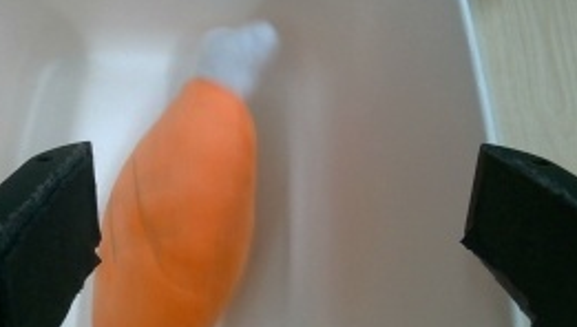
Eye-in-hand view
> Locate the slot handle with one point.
I can't see the slot handle here.
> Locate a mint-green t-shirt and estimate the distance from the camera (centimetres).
The camera can't see the mint-green t-shirt from here.
